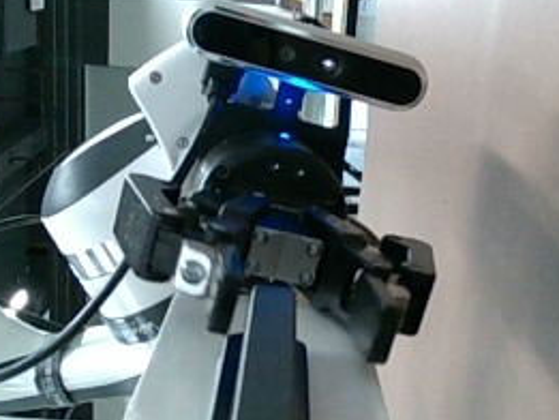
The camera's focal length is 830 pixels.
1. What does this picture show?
It shows a close-up of a white robot arm with a black gripper, beside a pale, plain surface.
2. I want to know how far the spot at <497, 174> is from the camera. In centimetres, please. Spell it out.
Fifty-six centimetres
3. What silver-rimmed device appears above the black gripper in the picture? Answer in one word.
Camera
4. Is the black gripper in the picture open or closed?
Open, fingers apart
